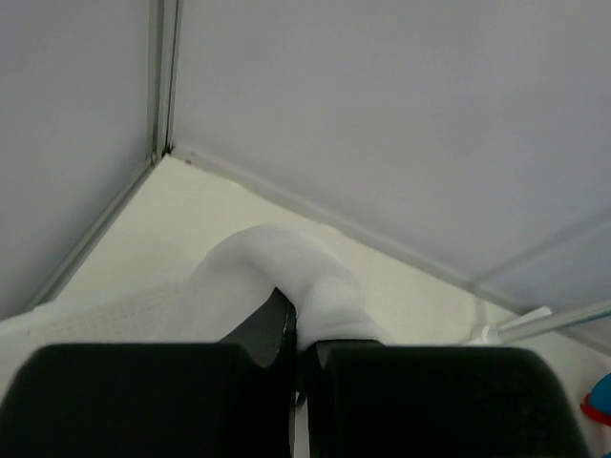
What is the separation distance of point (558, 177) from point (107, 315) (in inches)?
24.26

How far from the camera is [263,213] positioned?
0.678 metres

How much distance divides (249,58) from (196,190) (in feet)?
0.809

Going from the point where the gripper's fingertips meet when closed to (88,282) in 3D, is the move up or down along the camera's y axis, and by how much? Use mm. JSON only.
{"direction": "down", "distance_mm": 49}

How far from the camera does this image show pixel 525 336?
59.7cm

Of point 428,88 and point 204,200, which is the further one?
point 204,200

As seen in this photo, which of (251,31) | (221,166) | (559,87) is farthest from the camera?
(221,166)

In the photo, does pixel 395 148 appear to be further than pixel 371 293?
No

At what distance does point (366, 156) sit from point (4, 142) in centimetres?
44.7

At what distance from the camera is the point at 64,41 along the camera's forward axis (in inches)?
13.56

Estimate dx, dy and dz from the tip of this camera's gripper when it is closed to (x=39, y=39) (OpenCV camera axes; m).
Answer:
(-0.228, -0.185, 0.167)

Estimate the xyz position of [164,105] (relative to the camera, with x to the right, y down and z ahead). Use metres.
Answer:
(-0.228, -0.204, 0.593)

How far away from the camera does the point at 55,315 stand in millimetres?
379

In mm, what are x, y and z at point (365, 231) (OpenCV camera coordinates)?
(111, -2, 713)

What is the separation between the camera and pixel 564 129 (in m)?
0.468

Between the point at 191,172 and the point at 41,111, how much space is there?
1.042 feet

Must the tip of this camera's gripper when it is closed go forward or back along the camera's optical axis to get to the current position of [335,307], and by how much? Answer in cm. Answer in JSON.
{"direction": "back", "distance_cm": 4.5}

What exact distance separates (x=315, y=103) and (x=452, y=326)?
0.466 metres

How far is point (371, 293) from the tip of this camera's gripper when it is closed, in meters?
0.534

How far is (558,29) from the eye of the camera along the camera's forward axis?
15.37 inches

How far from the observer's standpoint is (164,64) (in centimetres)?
53.2

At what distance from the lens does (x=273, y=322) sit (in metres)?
0.093

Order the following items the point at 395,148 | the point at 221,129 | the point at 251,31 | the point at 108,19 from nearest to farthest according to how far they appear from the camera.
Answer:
the point at 108,19 < the point at 251,31 < the point at 395,148 < the point at 221,129

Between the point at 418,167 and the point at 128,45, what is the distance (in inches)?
16.90

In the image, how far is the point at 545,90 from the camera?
43.9cm

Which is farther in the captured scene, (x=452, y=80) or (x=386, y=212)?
(x=386, y=212)

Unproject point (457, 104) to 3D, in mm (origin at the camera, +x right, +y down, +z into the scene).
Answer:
(196, -167, 481)
